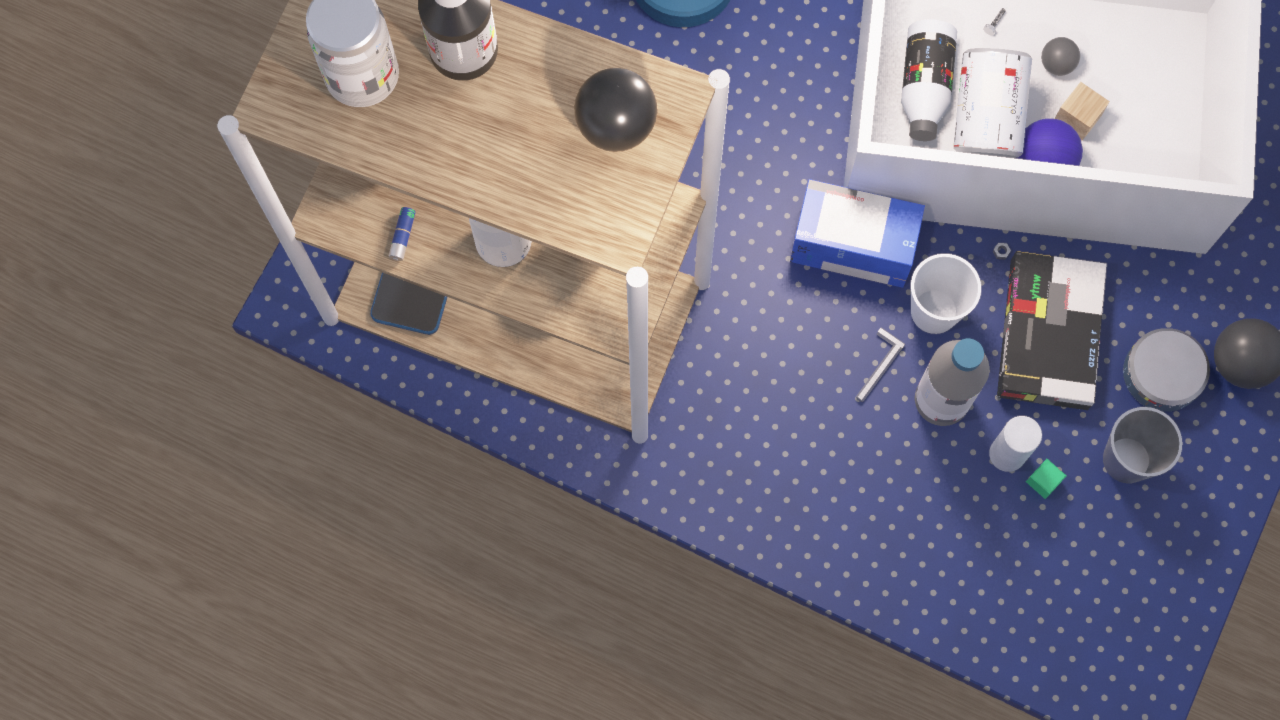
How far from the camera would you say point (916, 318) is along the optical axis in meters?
2.036

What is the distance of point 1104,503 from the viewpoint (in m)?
2.007

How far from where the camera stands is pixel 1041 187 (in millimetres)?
1964

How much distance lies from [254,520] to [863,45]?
128.5 centimetres

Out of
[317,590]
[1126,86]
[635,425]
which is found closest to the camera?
[635,425]

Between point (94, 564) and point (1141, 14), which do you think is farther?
point (94, 564)

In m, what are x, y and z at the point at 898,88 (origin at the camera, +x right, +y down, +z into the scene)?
(0.290, -0.304, 2.136)

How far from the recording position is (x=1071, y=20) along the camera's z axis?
2.158 meters

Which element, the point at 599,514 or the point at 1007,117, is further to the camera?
the point at 599,514

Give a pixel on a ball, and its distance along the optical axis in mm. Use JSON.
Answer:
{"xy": [615, 109], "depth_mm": 1492}

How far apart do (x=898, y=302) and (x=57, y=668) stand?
4.742 feet

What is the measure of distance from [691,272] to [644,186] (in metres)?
0.542

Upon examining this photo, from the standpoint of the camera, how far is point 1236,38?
2.015 metres

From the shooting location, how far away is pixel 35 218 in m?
2.994

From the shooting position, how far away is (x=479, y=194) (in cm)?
154.1

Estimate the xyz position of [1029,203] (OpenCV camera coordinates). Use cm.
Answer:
(41.1, -16.5, 201.0)

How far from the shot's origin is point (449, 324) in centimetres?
205.5

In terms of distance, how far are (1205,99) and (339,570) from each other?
1.428 meters

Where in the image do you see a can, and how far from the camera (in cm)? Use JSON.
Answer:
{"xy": [1166, 369], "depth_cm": 201.1}
